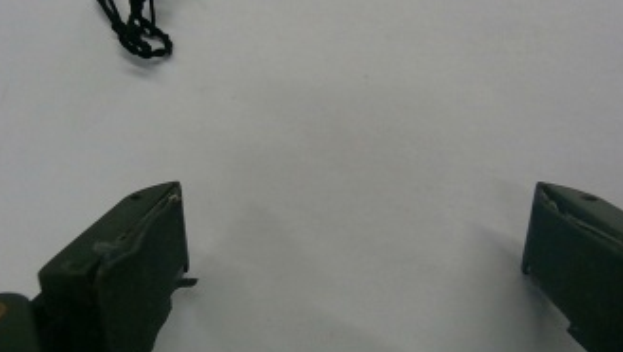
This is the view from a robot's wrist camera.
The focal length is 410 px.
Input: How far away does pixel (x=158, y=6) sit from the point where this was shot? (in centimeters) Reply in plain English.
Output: Pixel (x=158, y=6) has a depth from the camera of 16.8 centimeters.
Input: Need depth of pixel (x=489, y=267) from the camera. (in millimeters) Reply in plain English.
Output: Relative to the camera, pixel (x=489, y=267) sits at a depth of 105 millimeters.
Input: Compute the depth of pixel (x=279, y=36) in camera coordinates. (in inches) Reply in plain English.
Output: The range from the camera to pixel (x=279, y=36) is 6.1 inches.
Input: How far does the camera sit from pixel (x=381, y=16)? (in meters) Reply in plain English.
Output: Pixel (x=381, y=16) sits 0.158 meters from the camera.
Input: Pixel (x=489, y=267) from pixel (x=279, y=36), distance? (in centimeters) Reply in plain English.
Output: Between pixel (x=489, y=267) and pixel (x=279, y=36), the distance is 10.8 centimeters.
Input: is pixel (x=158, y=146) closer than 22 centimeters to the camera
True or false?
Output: True
